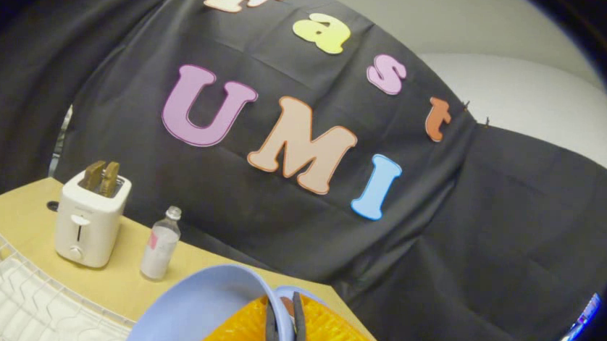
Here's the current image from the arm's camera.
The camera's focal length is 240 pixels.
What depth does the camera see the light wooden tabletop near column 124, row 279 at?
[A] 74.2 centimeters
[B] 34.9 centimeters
[B]
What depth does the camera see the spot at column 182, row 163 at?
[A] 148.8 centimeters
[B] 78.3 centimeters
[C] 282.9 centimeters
[B]
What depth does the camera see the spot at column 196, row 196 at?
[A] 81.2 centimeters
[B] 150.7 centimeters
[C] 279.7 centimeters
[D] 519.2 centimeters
[A]
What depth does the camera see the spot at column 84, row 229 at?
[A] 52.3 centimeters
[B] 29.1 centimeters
[B]
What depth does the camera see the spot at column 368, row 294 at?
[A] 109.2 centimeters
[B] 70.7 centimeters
[A]
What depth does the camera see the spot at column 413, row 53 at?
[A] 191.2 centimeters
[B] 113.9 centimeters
[B]
